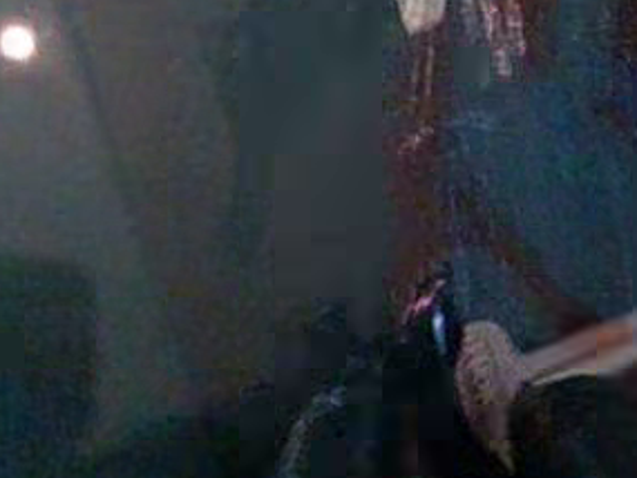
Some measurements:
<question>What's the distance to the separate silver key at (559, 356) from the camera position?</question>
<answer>~9.1 cm</answer>
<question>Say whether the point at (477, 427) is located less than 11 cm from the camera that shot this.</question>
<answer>yes</answer>
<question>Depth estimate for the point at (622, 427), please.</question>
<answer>~7.5 cm</answer>
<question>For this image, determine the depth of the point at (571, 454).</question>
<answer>~7.5 cm</answer>
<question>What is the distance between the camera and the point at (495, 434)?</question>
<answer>~8.0 cm</answer>
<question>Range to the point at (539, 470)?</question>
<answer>~7.8 cm</answer>
